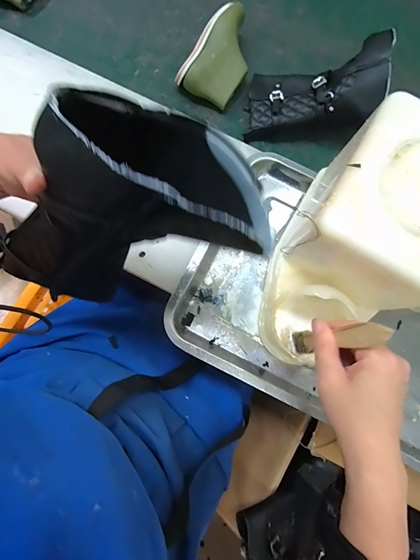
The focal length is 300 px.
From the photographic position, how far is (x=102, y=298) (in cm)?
33.0

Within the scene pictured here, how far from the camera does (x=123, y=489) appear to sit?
21.3cm

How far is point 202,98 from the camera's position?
0.496m

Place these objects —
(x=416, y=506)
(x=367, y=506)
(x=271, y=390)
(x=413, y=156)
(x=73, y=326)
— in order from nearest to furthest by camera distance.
(x=367, y=506)
(x=413, y=156)
(x=271, y=390)
(x=73, y=326)
(x=416, y=506)

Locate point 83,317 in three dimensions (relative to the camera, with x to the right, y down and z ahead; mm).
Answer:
(-184, 54, 436)

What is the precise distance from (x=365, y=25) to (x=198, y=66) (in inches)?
13.98

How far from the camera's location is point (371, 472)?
0.702 ft

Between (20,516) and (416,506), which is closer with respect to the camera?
(20,516)

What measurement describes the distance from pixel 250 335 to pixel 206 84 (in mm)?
400

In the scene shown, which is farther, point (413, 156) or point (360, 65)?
point (360, 65)

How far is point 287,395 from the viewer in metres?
0.348

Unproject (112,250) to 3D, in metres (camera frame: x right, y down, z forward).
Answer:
(-0.078, -0.023, 0.240)

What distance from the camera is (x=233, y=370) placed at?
1.148ft

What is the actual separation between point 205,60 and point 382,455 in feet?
1.815

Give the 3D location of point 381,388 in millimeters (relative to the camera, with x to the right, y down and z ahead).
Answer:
(124, 78, 217)

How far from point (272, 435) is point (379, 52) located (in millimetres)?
616

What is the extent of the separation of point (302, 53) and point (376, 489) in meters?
0.660

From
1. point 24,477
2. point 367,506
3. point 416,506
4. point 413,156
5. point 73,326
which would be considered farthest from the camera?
point 416,506

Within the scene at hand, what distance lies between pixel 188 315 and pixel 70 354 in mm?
166

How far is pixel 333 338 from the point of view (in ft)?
0.841

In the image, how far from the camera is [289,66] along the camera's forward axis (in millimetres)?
549

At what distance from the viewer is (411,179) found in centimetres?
24.4

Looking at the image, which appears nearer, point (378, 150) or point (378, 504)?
point (378, 504)
